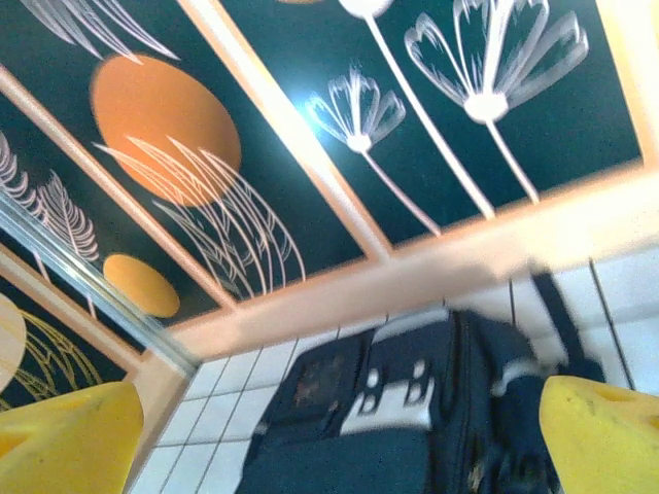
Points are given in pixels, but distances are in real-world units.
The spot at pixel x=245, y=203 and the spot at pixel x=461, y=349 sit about 0.371 m from each other.
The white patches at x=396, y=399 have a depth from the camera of 0.432 m.
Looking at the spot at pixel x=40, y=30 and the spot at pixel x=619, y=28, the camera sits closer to the spot at pixel x=619, y=28.
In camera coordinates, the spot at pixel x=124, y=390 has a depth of 0.088 m.
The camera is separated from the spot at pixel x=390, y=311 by 0.679 m.
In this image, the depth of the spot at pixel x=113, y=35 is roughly 0.503 m.
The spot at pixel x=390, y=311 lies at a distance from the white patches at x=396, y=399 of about 0.256 m.
